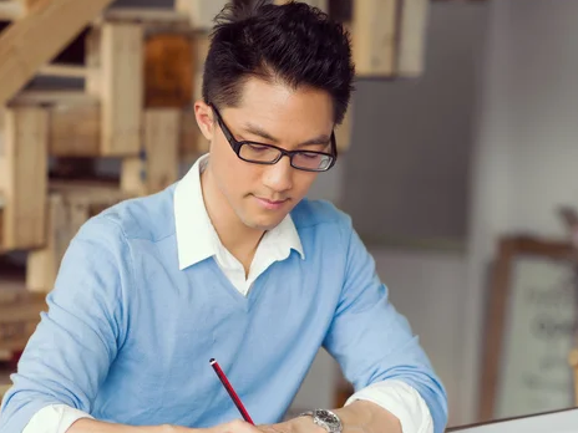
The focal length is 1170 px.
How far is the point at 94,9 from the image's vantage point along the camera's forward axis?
125 inches

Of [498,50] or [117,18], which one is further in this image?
[498,50]

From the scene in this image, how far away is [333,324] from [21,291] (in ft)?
4.48

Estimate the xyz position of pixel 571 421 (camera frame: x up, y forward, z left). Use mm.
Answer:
(-320, 1828, -440)

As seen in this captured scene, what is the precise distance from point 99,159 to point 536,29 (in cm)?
239

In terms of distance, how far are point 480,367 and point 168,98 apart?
302 cm

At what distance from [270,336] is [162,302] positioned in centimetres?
21

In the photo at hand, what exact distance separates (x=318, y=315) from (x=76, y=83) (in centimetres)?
212

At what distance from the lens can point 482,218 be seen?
589 cm

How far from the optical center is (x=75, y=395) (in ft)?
5.25

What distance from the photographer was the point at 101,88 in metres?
3.23

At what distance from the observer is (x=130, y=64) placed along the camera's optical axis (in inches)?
127

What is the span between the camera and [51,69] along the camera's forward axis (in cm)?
334

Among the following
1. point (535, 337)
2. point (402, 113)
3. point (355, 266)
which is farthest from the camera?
point (402, 113)

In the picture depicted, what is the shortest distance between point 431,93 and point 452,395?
2.17 metres

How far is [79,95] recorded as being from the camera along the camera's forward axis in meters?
3.22

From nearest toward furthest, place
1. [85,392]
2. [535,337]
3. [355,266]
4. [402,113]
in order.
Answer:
[85,392] → [355,266] → [535,337] → [402,113]

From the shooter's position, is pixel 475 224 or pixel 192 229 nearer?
pixel 192 229

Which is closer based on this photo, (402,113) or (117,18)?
(117,18)

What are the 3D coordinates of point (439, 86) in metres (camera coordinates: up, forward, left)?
(0.82, 7.33, -0.94)

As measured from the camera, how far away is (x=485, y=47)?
590 centimetres

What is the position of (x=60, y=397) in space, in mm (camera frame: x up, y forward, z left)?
(-244, 1577, 307)

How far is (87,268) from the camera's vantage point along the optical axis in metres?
1.70
